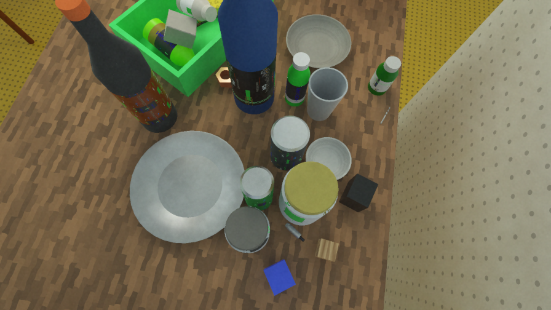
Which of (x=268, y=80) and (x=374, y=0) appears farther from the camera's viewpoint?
(x=374, y=0)

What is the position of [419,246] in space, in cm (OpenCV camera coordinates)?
(46.7, 29.7, 94.7)

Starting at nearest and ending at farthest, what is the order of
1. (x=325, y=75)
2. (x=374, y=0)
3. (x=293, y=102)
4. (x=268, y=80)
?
(x=268, y=80) < (x=325, y=75) < (x=293, y=102) < (x=374, y=0)

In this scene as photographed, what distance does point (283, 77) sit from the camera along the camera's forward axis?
0.662 m

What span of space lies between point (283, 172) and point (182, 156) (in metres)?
0.207

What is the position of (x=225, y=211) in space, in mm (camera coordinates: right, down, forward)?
(-94, 106, 548)

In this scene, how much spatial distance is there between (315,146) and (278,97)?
14.2 cm

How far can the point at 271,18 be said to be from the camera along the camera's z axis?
40.9cm

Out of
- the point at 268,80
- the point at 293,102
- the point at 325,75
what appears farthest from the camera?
the point at 293,102

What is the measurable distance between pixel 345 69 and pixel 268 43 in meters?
0.296

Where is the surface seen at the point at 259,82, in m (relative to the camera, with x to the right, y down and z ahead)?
(-0.028, -0.129, 0.518)

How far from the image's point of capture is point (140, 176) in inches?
22.17

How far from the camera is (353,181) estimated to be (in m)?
0.531

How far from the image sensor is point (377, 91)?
2.103 ft

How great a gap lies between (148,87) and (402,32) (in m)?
0.601

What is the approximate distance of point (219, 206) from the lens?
556mm

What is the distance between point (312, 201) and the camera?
42.9cm

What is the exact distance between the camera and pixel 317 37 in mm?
695

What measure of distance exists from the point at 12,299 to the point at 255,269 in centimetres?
42.0

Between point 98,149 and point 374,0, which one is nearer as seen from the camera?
point 98,149

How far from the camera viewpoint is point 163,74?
62.3 cm

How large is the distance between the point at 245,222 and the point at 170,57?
0.402 m

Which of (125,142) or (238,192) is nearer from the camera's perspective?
(238,192)
